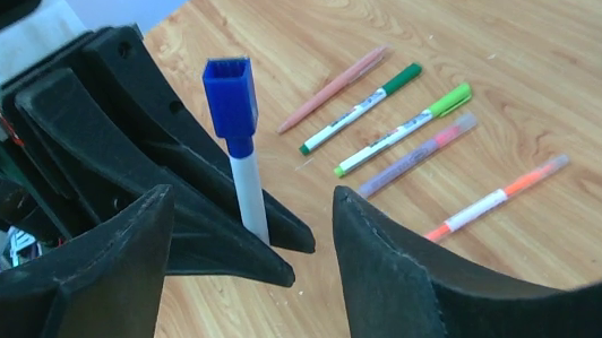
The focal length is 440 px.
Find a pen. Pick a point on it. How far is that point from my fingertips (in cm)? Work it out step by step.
Where the fingertips would meet: pixel (236, 194), depth ≈ 14.9 cm
Pen: pixel (413, 70), depth ≈ 42.3 cm
Ahead = object depth - fingertip depth = 42.3 - 14.9 = 27.4 cm
Right of the fingertips ≈ 15.8 cm
Down from the fingertips ≈ -8.3 cm
Total distance = √(ahead² + right² + down²) = √(27.4² + 15.8² + (-8.3)²) = 32.7 cm
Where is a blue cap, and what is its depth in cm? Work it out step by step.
Location: (228, 76)
Edge pixels: (211, 111), (255, 104)
Span in the image = √((255 - 211)² + (111 - 104)²) = 45 px
True span ≈ 1.4 cm
Depth = focal length · true span / span in the image = 440 · 1.4 / 45 = 13.7 cm
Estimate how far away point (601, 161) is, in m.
0.32
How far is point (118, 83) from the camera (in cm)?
17.6
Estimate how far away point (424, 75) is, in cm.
42.6
